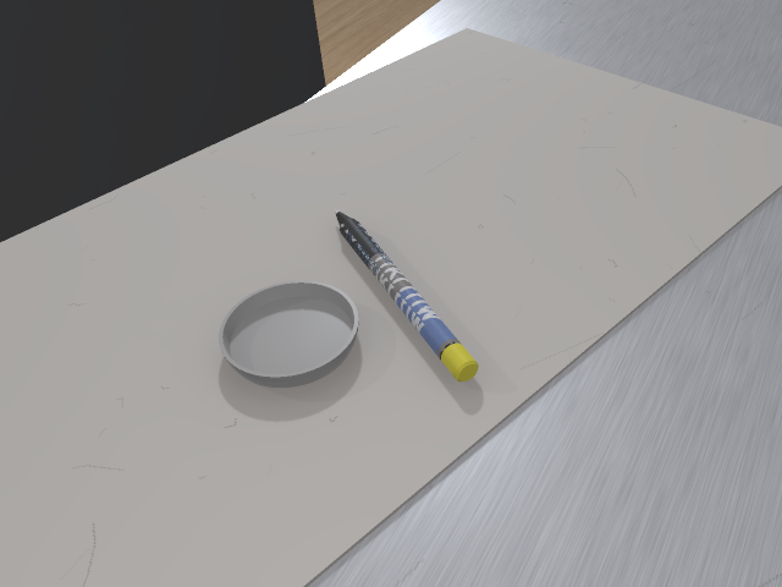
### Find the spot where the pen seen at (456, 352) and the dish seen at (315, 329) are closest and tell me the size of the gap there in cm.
1.7 centimetres

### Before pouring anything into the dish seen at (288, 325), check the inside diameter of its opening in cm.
5.4 centimetres

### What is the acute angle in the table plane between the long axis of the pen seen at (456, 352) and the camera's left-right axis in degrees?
64°

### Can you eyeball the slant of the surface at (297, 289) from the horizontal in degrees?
75°

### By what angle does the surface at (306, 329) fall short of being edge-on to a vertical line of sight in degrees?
90°

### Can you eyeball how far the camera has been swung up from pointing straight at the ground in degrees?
50°

